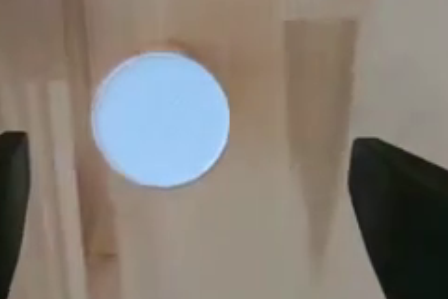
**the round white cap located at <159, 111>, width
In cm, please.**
about 4.5cm

